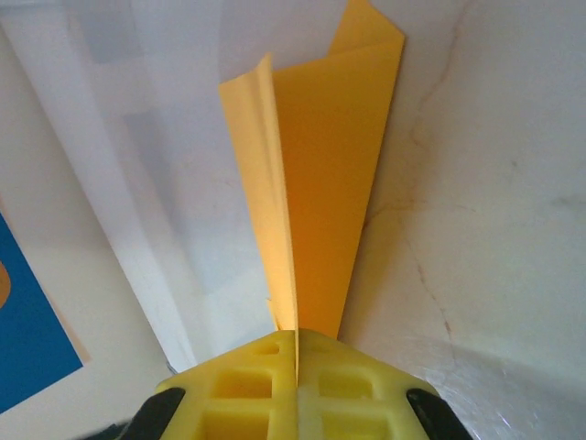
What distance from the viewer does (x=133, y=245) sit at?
45.4 cm

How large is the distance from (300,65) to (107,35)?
0.178 metres

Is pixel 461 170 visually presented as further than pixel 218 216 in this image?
No

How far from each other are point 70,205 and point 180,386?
2.312 ft

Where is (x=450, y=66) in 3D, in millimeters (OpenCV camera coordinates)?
(30, -29, 67)

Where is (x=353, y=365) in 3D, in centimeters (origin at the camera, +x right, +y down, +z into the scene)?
(1.3, 2.9, 7.2)

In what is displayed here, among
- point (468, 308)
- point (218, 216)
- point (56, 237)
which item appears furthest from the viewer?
point (56, 237)

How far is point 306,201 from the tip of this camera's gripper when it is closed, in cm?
4.0

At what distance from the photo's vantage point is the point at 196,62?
14.1 cm

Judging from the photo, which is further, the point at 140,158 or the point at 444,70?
the point at 140,158

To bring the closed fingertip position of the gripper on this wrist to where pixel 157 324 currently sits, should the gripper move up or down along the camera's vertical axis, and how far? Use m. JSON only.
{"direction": "down", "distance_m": 0.143}

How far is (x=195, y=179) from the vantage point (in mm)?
192

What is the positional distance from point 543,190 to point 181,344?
0.487m

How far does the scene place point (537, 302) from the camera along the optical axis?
0.072 meters

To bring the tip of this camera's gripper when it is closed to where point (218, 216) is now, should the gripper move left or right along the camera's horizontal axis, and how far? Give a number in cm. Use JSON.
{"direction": "left", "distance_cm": 3.9}

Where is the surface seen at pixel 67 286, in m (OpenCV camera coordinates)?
(-0.401, 0.119, 0.638)

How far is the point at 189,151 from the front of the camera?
184 mm

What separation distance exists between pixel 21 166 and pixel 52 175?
0.048 metres

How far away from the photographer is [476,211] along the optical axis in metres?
0.074

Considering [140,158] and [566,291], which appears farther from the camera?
[140,158]

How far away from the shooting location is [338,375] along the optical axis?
0.071m

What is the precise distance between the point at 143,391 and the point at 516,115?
78.8 cm

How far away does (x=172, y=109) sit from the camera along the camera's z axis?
0.585 ft

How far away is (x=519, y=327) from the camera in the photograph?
77 millimetres

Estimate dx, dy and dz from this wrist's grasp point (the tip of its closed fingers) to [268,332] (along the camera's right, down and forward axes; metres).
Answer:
(-0.014, 0.028, 0.105)

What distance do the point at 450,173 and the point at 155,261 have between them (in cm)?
35.8

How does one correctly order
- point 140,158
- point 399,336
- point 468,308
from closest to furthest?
point 468,308 < point 399,336 < point 140,158
